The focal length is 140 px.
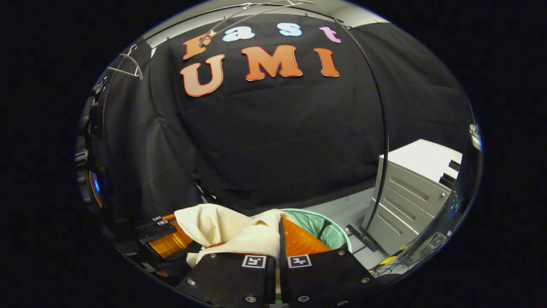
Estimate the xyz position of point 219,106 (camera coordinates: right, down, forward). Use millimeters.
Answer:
(-337, -352, 739)

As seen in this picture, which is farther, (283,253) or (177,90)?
(177,90)

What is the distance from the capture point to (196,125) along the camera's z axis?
2.486 feet

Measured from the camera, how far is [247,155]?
0.84 meters

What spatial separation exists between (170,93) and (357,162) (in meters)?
1.50

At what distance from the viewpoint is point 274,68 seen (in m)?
0.70

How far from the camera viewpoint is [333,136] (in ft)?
2.76

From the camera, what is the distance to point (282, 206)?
933 mm

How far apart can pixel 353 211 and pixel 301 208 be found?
394 mm

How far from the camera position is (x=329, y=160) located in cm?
87.9

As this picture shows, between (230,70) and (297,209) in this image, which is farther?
(230,70)

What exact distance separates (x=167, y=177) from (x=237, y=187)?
0.51m

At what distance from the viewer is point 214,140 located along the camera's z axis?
0.80 m

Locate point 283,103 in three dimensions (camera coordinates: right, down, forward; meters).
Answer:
(0.059, -0.367, 0.767)

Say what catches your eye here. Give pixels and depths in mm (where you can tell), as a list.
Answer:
- wire hangers (251, 11)
- mint-green laundry hamper (329, 229): 328 mm
- grey cabinet (410, 192)

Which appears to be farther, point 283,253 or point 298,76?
point 298,76

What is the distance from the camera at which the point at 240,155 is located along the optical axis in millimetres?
836

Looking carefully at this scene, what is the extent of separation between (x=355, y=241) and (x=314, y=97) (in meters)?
1.08
